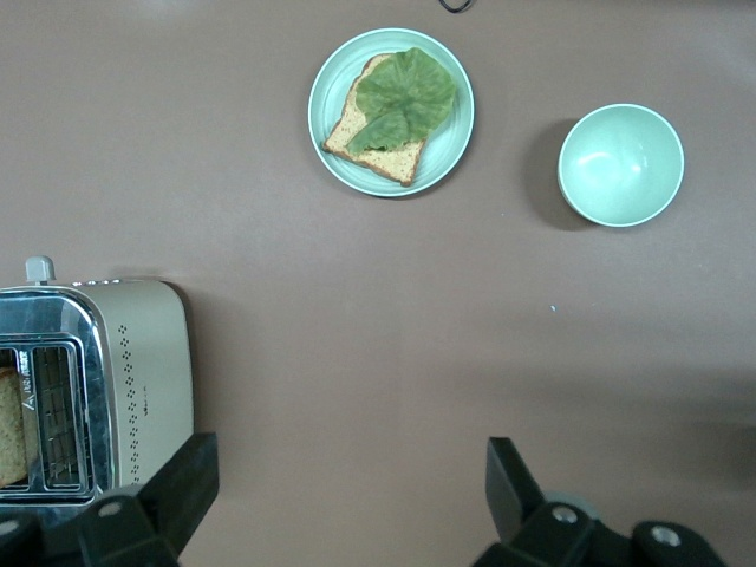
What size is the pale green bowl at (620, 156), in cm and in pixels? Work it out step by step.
Actual span ≈ 13.4 cm
Opposite edges: (558, 165), (683, 165)
Span in the image = 683 - 558 = 125 px
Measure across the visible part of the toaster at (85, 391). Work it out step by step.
Actual span ≈ 17.9 cm
Opposite edges: (20, 391), (191, 391)
Span in the image = 191 - 20 = 171 px
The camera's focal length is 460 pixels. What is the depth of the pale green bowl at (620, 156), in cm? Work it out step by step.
Distance = focal length × actual span / span in the image = 460 × 13.4 / 125 = 49.3 cm
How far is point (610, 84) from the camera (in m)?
0.550
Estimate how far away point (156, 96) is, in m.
0.591
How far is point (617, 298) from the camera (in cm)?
56.5
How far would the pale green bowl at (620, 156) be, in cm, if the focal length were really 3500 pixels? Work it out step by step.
Distance = focal length × actual span / span in the image = 3500 × 13.4 / 125 = 375.2 cm
